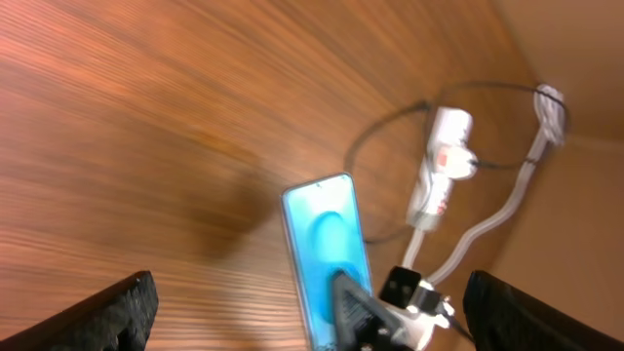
the phone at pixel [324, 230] z distance from camera: 10 inches
